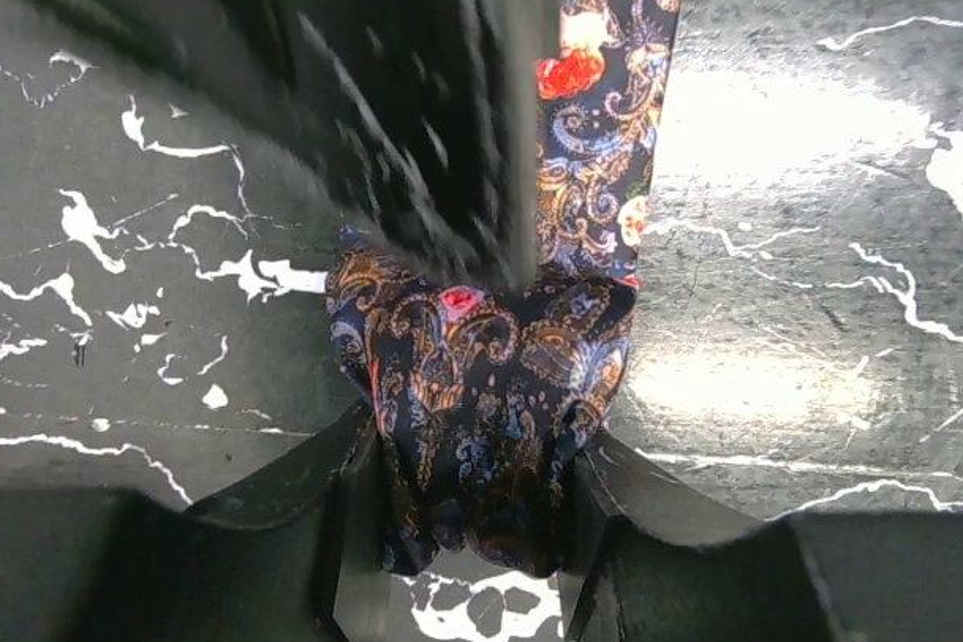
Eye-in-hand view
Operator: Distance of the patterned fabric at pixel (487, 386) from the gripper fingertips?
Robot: 49 mm.
